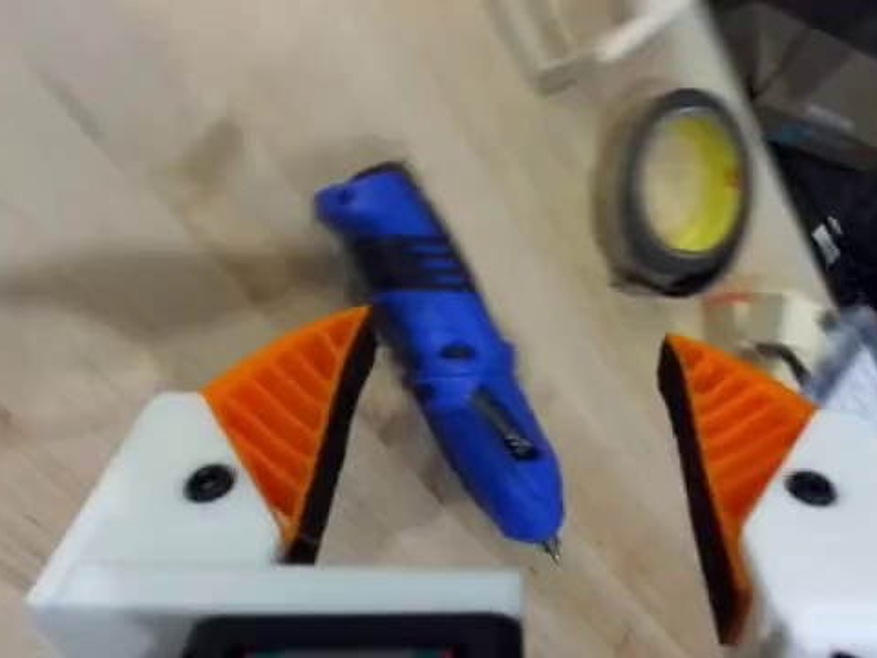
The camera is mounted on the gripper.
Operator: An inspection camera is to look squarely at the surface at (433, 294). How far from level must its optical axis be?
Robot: Around 81 degrees
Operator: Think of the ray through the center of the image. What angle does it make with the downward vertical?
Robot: Around 27 degrees
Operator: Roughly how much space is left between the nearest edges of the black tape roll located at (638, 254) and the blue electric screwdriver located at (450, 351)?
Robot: Around 90 mm
